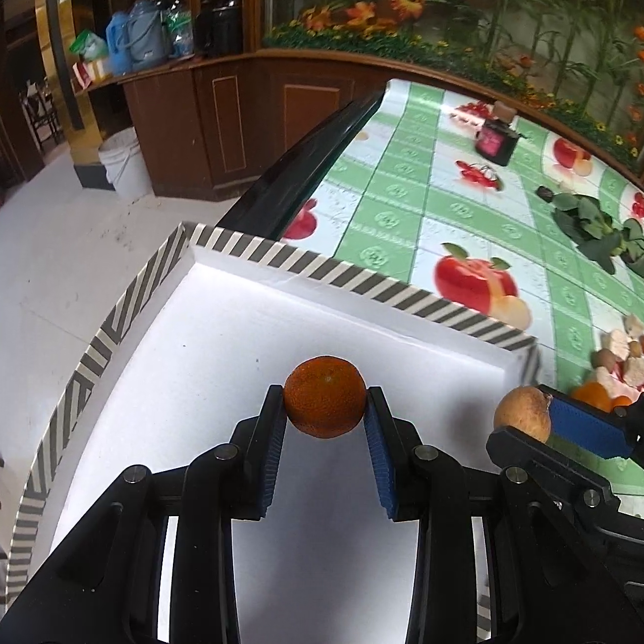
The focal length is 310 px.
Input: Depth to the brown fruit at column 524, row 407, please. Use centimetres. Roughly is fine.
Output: I'd say 10 centimetres.
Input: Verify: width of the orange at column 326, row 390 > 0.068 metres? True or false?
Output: False
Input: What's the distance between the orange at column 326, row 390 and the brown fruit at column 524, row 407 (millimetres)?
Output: I get 79 millimetres.
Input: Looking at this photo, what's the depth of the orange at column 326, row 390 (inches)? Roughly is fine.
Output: Depth: 4 inches.
